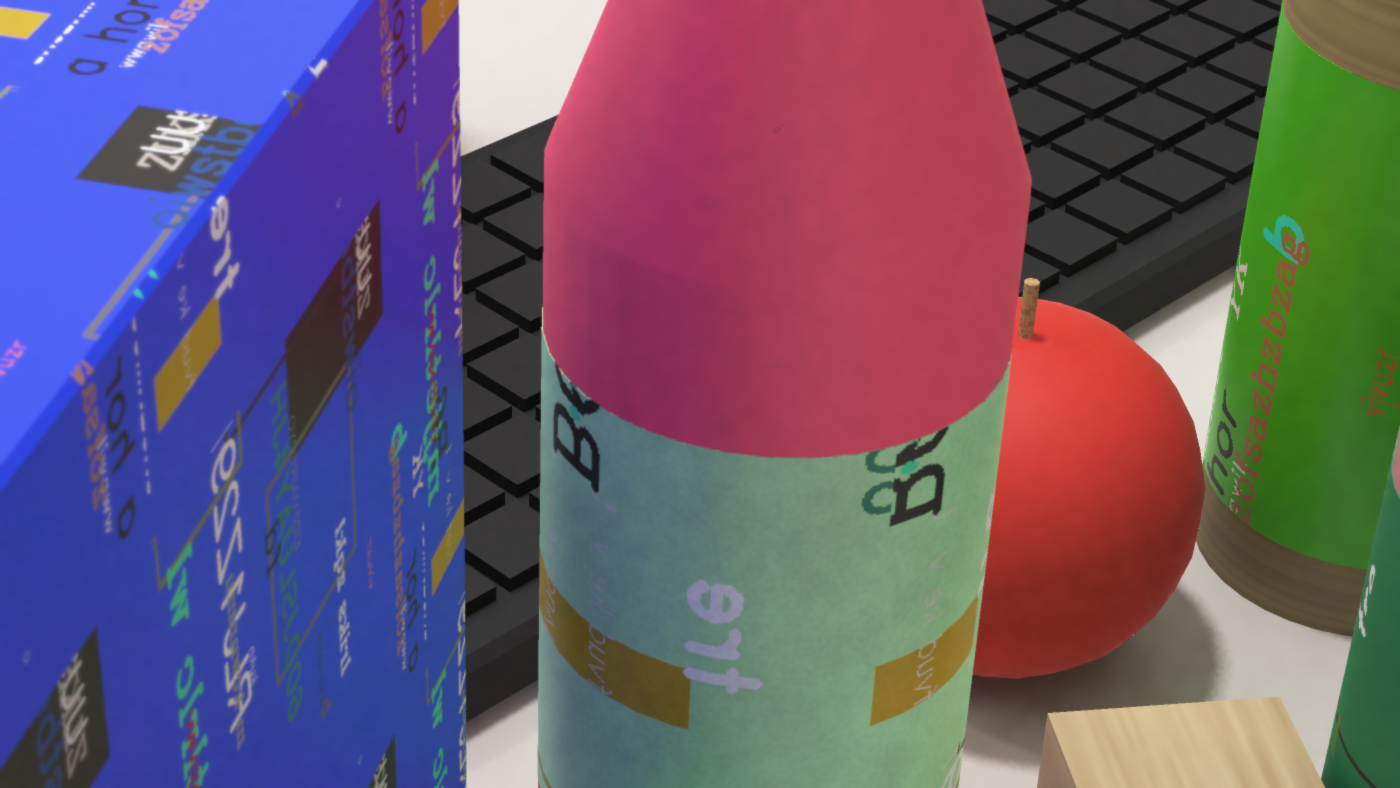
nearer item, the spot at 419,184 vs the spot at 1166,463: spot at 419,184
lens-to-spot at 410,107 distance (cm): 28
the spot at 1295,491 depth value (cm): 48
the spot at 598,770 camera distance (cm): 37
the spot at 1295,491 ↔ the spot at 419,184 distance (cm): 23
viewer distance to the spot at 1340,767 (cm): 40
